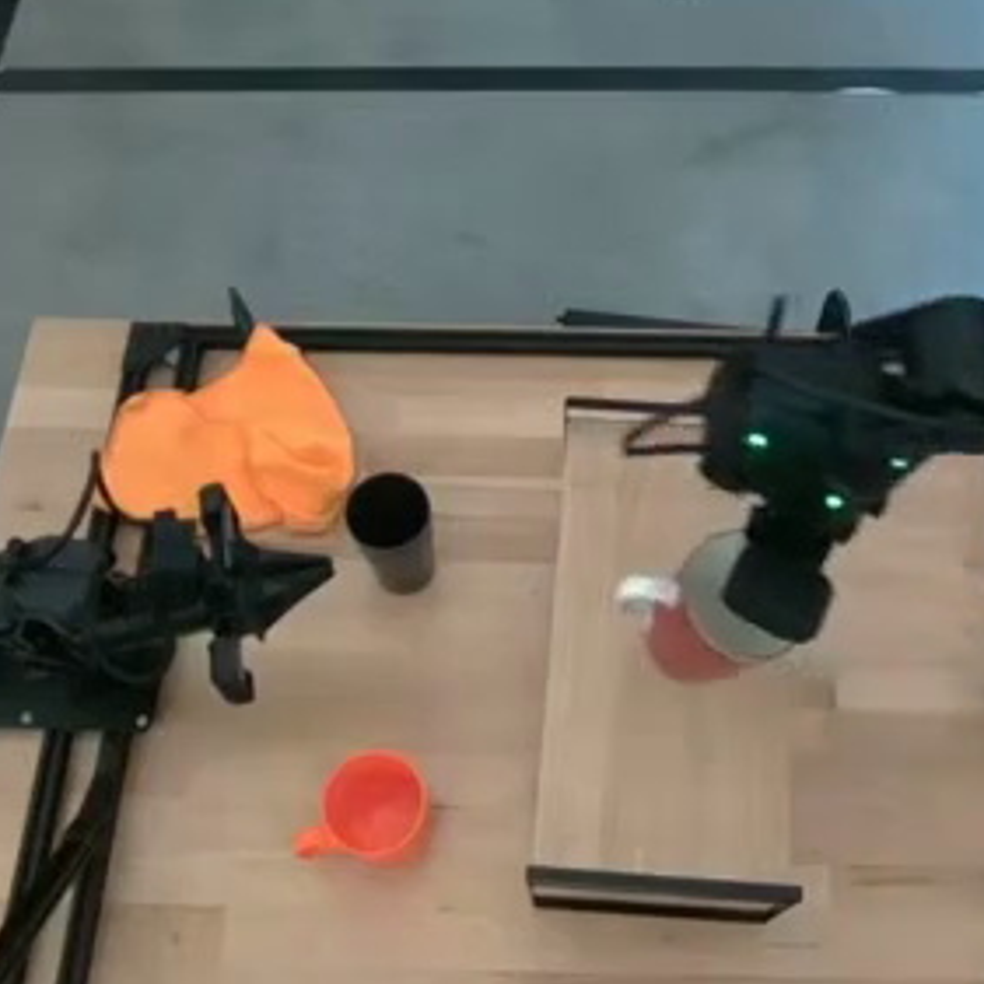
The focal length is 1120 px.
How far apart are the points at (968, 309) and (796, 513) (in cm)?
17.8
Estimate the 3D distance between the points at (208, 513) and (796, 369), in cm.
51.3
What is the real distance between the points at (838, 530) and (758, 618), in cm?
7.8
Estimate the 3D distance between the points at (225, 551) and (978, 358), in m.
0.605
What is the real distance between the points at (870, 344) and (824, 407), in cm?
4.2
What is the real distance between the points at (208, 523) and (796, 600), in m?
0.486
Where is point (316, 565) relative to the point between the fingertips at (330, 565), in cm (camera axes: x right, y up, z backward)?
-1.1, 0.0, 0.2
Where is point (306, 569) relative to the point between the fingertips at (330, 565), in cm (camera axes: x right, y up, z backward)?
-2.0, -0.3, -0.1
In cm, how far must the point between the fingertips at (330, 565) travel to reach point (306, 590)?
2.7
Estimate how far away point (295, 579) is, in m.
0.881
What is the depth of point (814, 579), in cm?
69.4
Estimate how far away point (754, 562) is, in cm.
68.9
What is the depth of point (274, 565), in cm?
89.0
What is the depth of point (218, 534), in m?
0.900
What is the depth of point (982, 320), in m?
0.573
